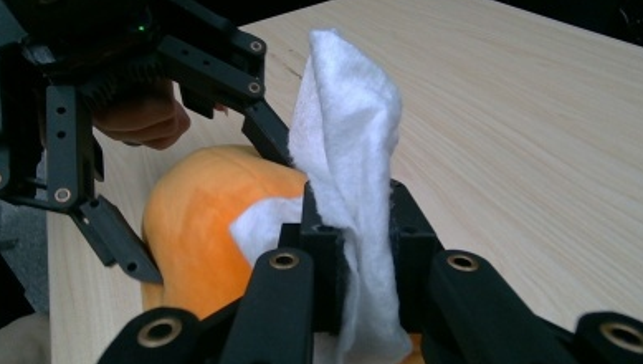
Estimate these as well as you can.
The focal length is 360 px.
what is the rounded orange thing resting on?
the light-coloured table
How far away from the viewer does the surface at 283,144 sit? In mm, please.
I'd say 157 millimeters.
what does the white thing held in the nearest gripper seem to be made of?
soft cloth or tissue
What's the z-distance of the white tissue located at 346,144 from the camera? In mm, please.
It's about 83 millimeters away.
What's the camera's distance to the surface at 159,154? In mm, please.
322 millimeters.
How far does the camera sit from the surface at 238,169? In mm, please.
119 millimeters, roughly.
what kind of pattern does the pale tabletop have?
woodgrain
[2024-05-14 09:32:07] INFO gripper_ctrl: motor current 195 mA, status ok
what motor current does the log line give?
195 mA
